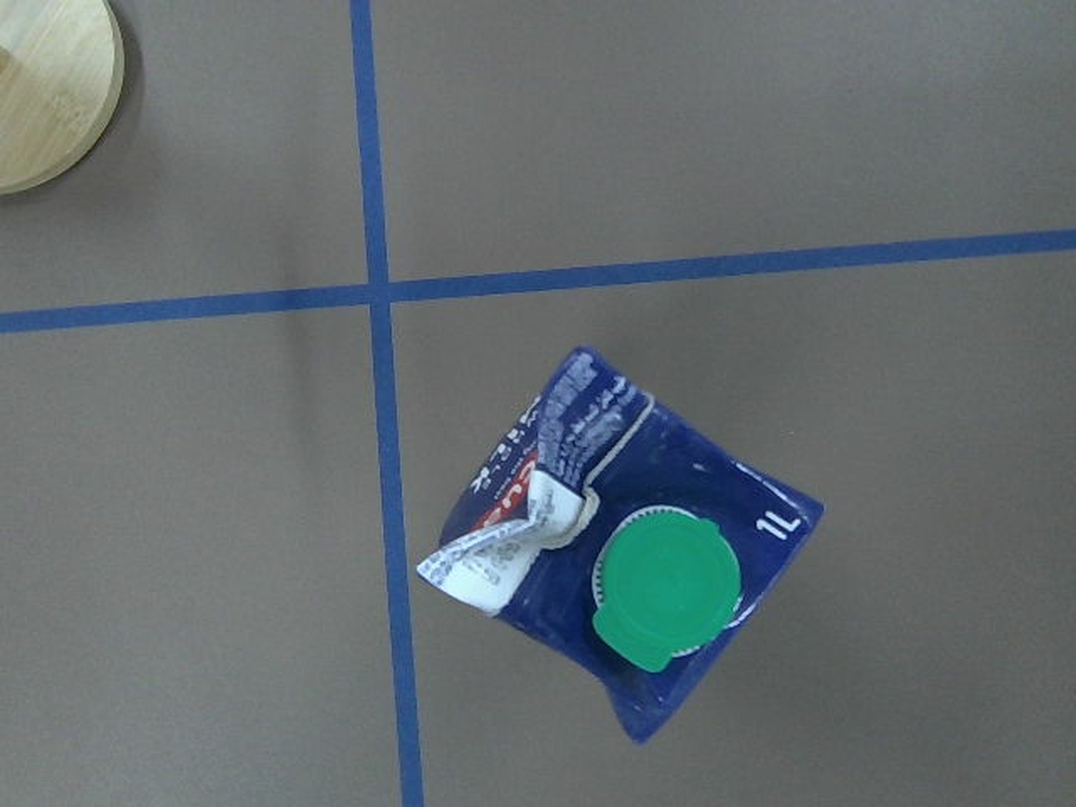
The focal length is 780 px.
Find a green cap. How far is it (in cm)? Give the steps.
Position in the image: (669, 567)
Endpoints: (593, 627), (729, 546)
Span in pixels = √((729 - 593)² + (627 - 546)²) = 158 px
Physical span ≈ 3.5 cm
Depth = focal length · physical span / span in pixels = 780 · 3.5 / 158 = 17.3 cm
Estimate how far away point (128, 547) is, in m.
0.372
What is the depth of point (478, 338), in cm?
37.7
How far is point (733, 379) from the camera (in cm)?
37.5
